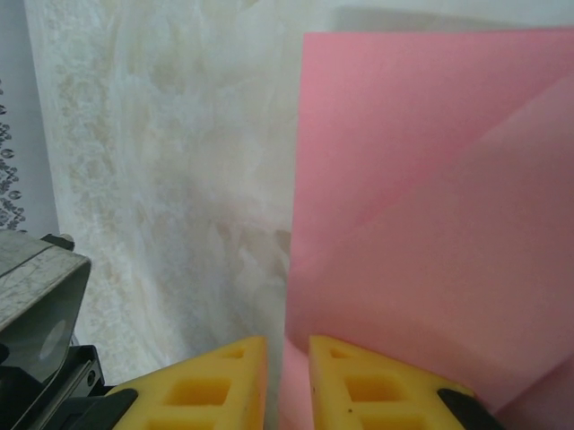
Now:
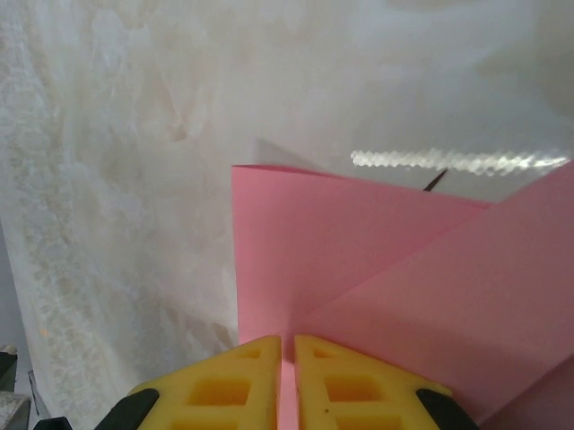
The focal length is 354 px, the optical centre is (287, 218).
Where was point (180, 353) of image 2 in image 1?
[230, 274]
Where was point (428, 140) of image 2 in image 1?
out of view
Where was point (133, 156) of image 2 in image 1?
[193, 45]
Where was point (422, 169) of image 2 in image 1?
out of view
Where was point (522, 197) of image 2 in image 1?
out of view
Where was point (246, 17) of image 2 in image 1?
out of view
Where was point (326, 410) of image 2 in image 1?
on the gripper
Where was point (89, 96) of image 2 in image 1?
out of view
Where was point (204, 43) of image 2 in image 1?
out of view
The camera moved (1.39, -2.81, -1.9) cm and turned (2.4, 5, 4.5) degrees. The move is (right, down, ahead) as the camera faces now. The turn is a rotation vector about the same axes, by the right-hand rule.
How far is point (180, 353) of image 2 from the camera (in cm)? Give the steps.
Same point in image 1: (230, 274)
Lens distortion: small
Corrected for the turn = (230, 274) rotated by (-2.4, -5, -4.5) degrees = (203, 296)
Parallax in y = 296 - 353 = -57 px
Pixels from centre = 296 - 218 = 78 px
Depth = (focal length × move down - pixels from centre × move ahead) / parallax = (354 × (-2.81) - 78 × (-1.9)) / (-57) = (-994.74 - (-148.2)) / (-57) = -846.54 / (-57) = 14.9 cm
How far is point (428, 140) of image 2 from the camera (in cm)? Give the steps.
Same point in image 1: out of view, so can't triangulate
Depth ≈ 6.2 cm
